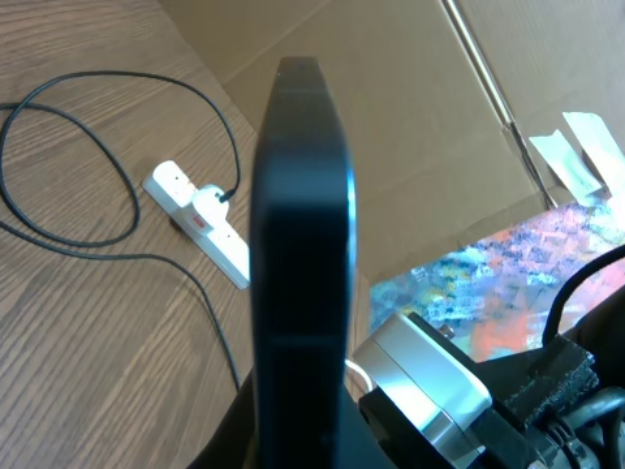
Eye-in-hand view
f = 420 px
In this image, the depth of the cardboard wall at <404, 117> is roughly 85.2 centimeters.
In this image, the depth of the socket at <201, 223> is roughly 53.8 centimeters.
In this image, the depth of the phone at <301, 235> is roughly 4.6 centimeters.
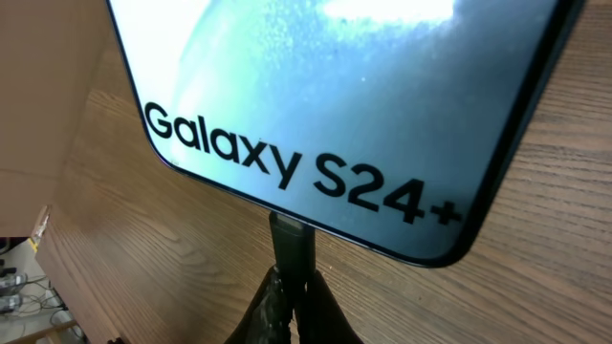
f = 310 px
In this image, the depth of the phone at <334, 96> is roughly 4.9 centimeters.
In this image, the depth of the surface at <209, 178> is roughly 7.2 centimeters.
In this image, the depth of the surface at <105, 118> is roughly 63.9 centimeters.
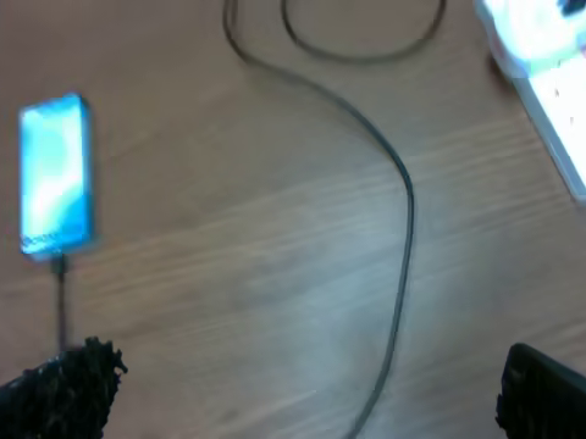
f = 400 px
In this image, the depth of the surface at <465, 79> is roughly 32.8 centimeters.
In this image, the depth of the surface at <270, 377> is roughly 31.5 centimeters.
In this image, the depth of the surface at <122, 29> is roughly 43.5 centimeters.
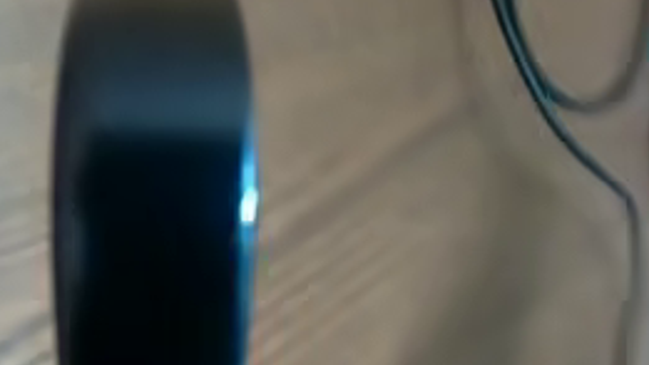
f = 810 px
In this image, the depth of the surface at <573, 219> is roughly 45.4 centimeters.
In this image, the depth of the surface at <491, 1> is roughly 37.9 centimeters.
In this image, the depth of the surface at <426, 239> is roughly 35.6 centimeters.
